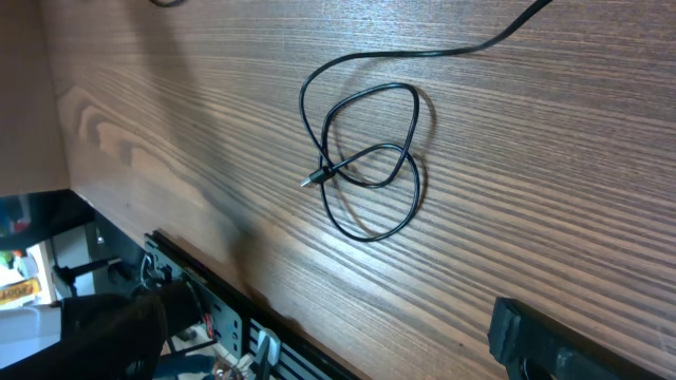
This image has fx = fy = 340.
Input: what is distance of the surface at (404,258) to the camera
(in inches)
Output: The surface at (404,258) sits about 10.3 in away.
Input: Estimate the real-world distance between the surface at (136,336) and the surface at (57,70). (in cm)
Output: Just about 78.8 cm.
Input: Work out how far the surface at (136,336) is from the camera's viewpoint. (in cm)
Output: The camera is 8.0 cm from the surface at (136,336).
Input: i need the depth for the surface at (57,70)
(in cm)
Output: The camera is 64.6 cm from the surface at (57,70).
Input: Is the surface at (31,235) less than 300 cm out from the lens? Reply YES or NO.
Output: YES
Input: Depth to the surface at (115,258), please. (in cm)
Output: Roughly 151.9 cm from the viewpoint.
